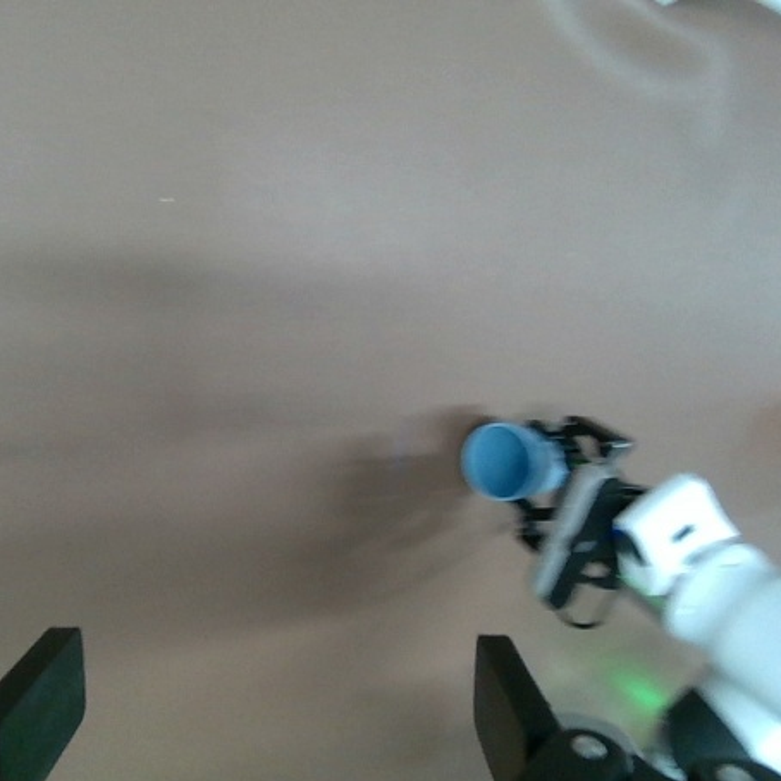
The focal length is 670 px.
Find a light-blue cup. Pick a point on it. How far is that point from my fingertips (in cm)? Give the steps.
Where the fingertips would meet: at (280, 672), depth ≈ 16.4 cm
Light-blue cup: at (510, 463), depth ≈ 65.3 cm
Ahead = object depth − fingertip depth = 65.3 − 16.4 = 48.9 cm
Right of the fingertips ≈ 19.4 cm
Down from the fingertips ≈ -2.0 cm
Distance = √(ahead² + right² + down²) = √(48.9² + 19.4² + (-2.0)²) = 52.6 cm
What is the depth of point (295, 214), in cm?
54.1
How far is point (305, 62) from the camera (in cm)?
51.1
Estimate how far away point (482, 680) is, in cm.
14.4
